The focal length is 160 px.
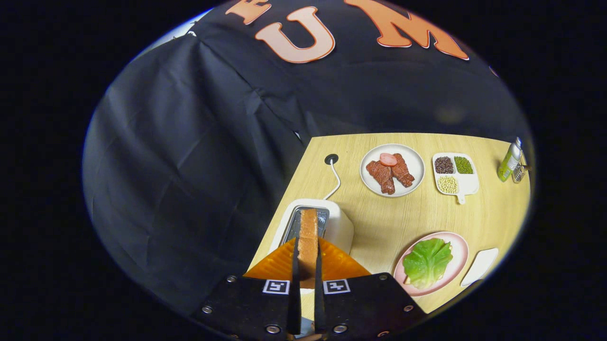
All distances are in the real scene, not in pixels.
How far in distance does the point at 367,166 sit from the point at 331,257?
420 mm

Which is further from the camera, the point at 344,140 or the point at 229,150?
the point at 229,150

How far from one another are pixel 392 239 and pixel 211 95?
3.301 ft

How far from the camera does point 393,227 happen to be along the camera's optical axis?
0.332 m

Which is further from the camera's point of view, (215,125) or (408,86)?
(215,125)

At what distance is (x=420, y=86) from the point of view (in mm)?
343

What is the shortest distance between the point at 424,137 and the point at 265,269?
0.626m

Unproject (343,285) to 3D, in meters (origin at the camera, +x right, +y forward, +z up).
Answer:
(0.019, 0.062, -0.067)

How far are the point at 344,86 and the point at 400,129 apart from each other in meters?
0.329

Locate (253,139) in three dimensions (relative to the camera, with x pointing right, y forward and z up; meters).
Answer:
(-0.307, 0.820, 0.245)

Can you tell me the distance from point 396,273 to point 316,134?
0.913 m

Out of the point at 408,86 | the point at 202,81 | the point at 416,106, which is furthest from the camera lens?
the point at 202,81

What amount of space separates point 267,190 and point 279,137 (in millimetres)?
383

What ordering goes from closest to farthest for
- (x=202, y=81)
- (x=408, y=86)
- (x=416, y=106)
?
1. (x=408, y=86)
2. (x=416, y=106)
3. (x=202, y=81)

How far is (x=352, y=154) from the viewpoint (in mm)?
549

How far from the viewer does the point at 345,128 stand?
791 millimetres

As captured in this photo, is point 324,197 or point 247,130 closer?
point 324,197

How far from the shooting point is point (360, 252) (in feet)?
1.089

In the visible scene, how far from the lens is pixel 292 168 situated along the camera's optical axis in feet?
3.352

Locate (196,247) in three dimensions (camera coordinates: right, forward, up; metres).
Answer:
(-0.535, 0.524, -0.392)

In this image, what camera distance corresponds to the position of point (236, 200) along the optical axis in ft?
2.504

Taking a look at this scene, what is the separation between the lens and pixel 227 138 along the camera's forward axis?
0.719 meters

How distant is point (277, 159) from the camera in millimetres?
933
